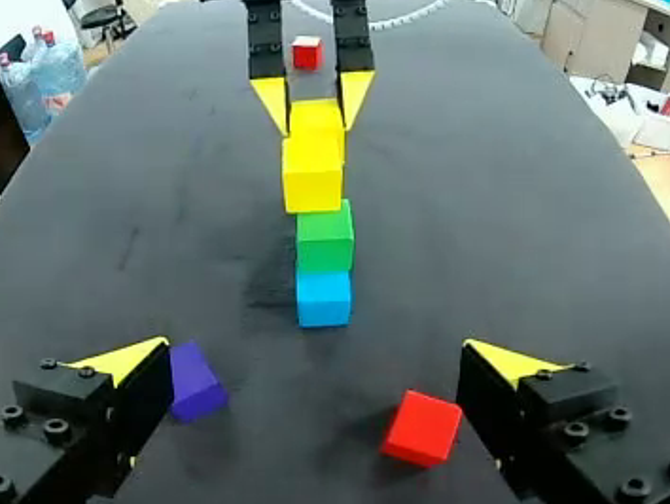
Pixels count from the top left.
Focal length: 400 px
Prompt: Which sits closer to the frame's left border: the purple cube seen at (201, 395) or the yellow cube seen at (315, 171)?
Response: The purple cube

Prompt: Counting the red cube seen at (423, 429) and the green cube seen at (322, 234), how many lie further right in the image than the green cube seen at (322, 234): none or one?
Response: One

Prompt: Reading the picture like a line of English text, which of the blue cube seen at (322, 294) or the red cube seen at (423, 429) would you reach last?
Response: The red cube

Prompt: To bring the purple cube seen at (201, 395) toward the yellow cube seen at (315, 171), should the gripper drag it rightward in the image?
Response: Yes

